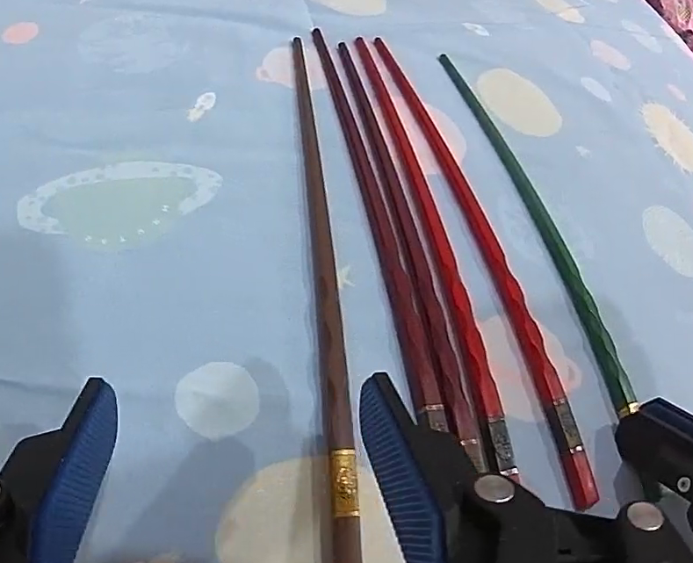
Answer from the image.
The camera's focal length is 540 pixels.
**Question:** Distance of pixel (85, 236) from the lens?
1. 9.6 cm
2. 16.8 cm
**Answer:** 2. 16.8 cm

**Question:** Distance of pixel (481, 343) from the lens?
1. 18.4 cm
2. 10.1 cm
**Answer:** 1. 18.4 cm

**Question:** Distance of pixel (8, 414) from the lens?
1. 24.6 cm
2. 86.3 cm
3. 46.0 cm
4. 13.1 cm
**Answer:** 4. 13.1 cm

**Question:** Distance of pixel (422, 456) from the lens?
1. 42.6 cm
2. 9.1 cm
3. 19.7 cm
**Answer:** 2. 9.1 cm

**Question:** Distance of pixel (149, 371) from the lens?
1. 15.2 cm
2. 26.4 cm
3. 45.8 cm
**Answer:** 1. 15.2 cm

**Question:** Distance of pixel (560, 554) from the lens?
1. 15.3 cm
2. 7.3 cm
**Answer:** 2. 7.3 cm

